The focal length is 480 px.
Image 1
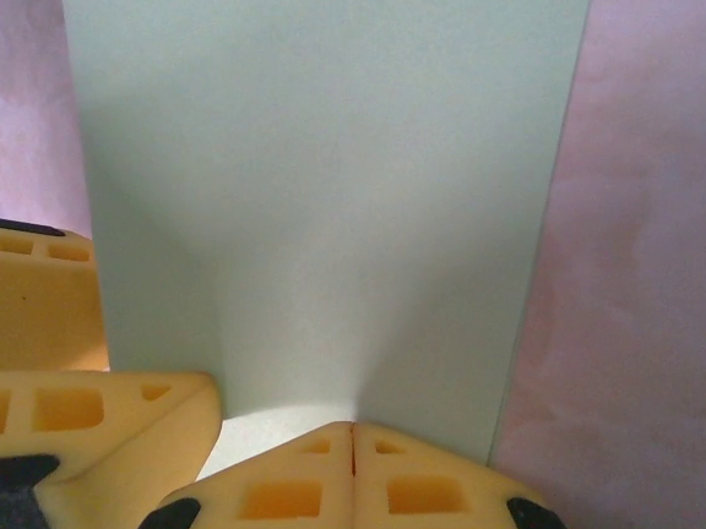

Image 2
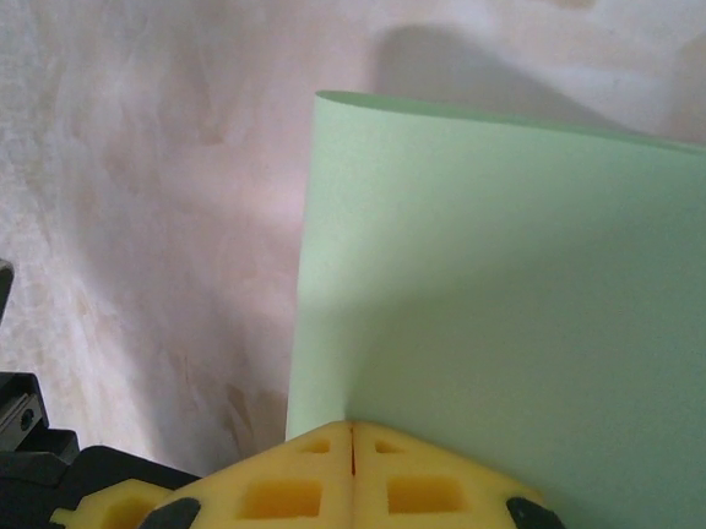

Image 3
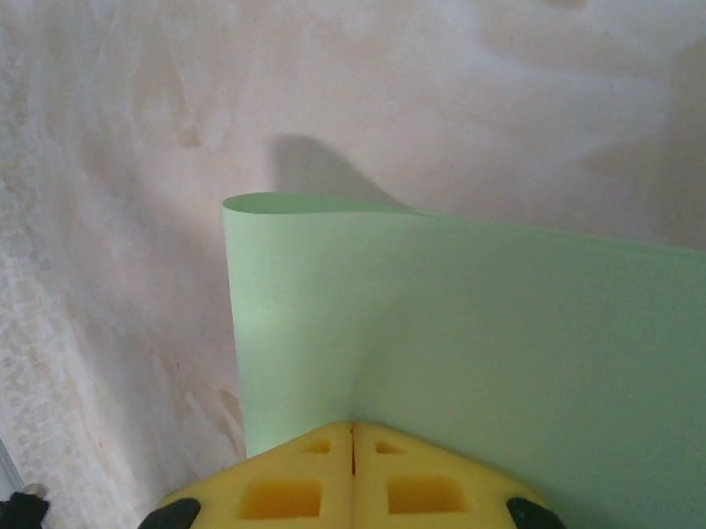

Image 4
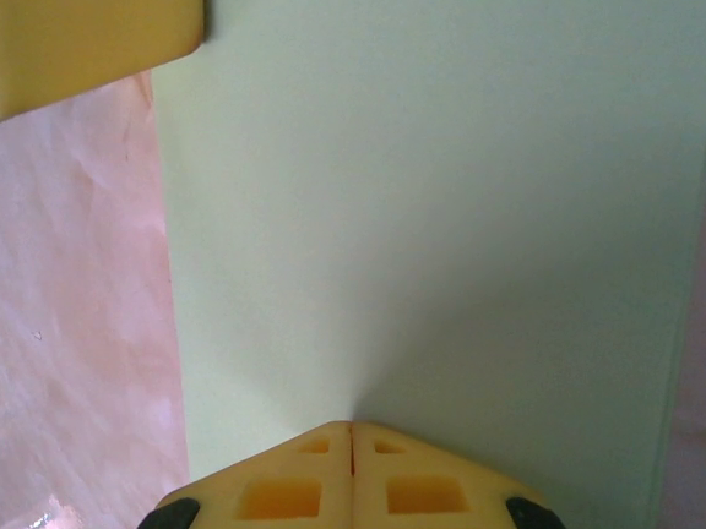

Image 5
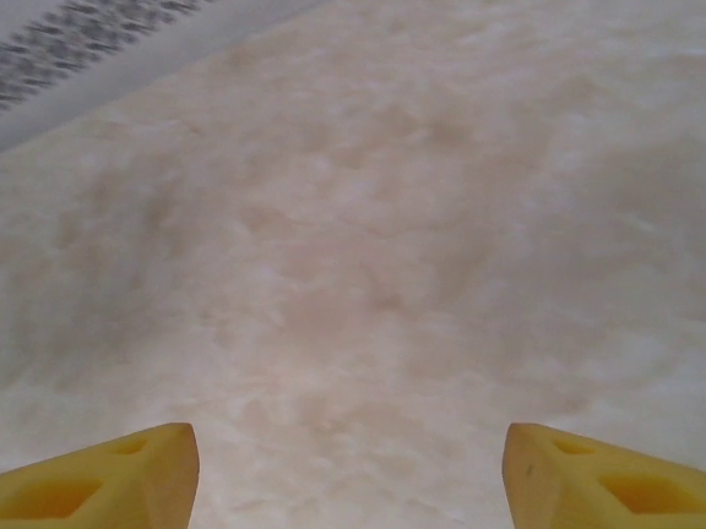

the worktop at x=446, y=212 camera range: 0.32m
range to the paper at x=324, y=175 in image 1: 0.08m
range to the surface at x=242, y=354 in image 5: 0.34m
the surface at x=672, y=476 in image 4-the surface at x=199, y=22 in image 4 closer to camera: the surface at x=672, y=476 in image 4
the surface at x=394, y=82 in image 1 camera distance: 0.07m
